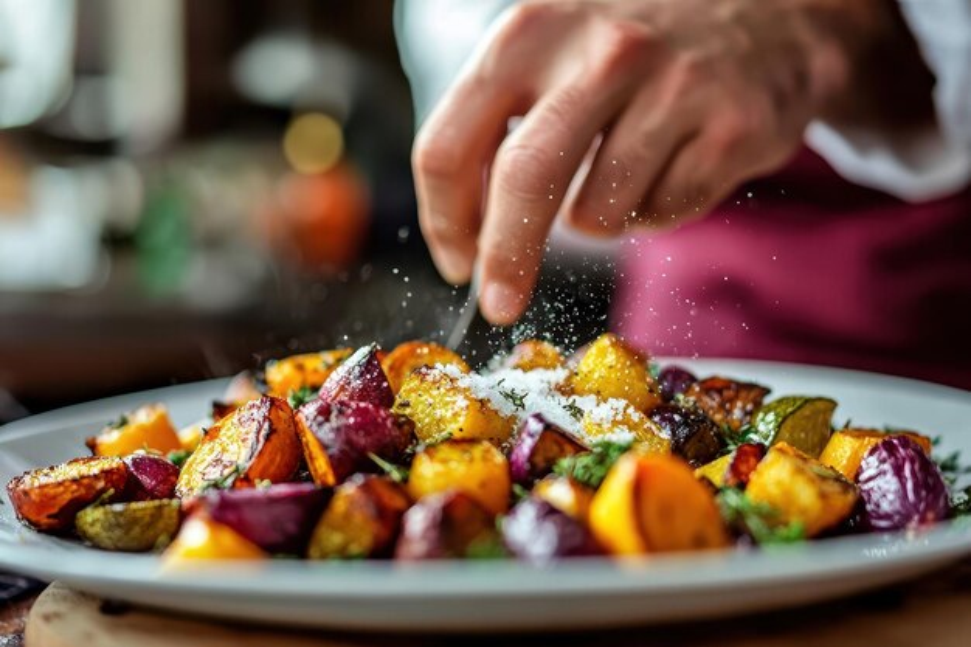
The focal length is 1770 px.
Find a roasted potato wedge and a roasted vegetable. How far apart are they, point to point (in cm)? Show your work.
Roasted potato wedge: at (655, 508), depth: about 48.2 cm
Roasted vegetable: at (267, 514), depth: about 52.0 cm
Difference across the image: about 11.1 cm
Depth difference = 52.0 - 48.2 = 3.8 cm
Straight-line distance = sqrt(difference across the image^2 + depth difference^2) = sqrt(11.1^2 + 3.8^2) = 11.7 cm
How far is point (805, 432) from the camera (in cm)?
67.4
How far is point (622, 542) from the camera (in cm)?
48.0
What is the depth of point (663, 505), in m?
0.484
